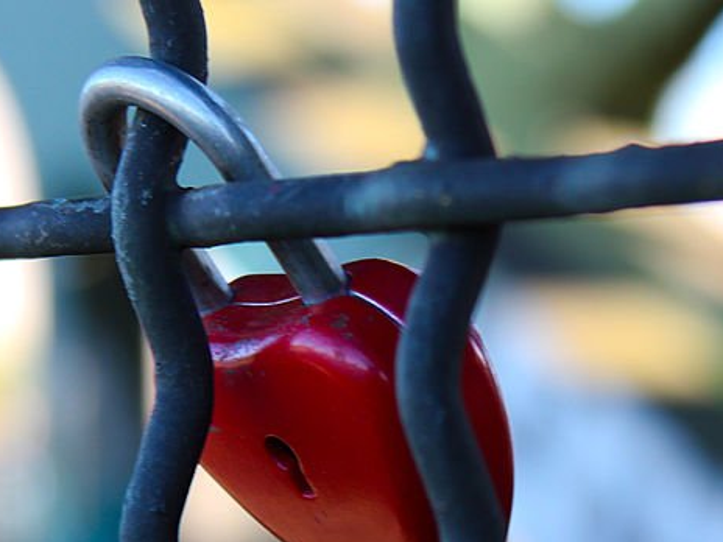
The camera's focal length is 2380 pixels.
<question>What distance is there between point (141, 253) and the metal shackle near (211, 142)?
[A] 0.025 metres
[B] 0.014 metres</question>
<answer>B</answer>
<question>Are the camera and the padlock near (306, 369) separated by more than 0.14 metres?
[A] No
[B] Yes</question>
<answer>B</answer>
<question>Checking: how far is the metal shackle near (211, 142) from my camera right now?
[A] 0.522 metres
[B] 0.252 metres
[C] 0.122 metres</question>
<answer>B</answer>
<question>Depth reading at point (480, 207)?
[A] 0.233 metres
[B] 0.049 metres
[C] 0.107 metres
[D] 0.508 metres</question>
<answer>A</answer>
